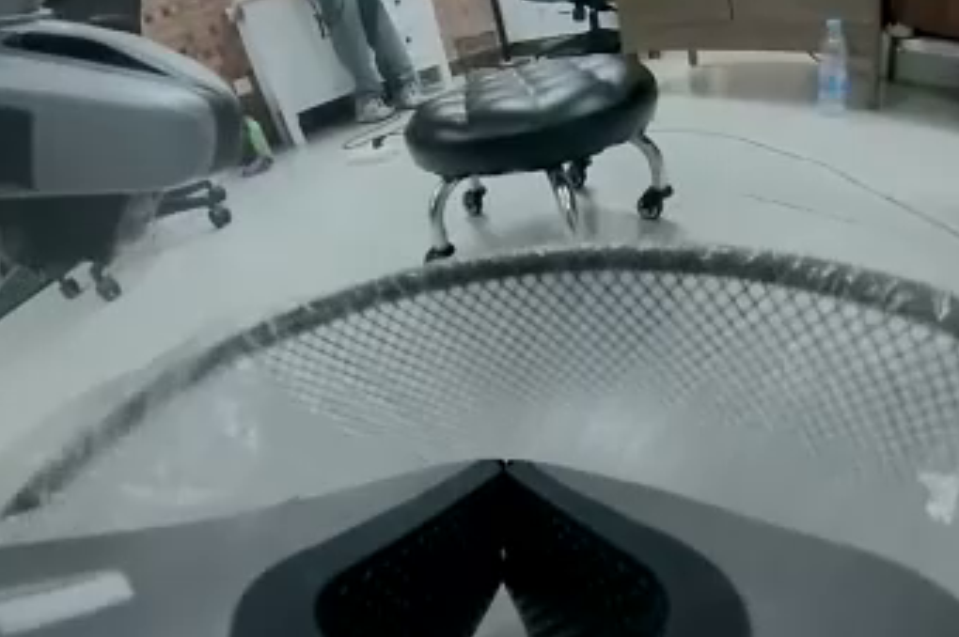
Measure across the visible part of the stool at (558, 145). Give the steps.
Physical size ≈ 24.3 cm
Opposite edges: (427, 170), (641, 130)
Size in pixels = √((641 − 427)² + (170 − 130)²) = 218 px
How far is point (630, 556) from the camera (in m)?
0.06
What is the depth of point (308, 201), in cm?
113.0
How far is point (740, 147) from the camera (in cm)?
78.2
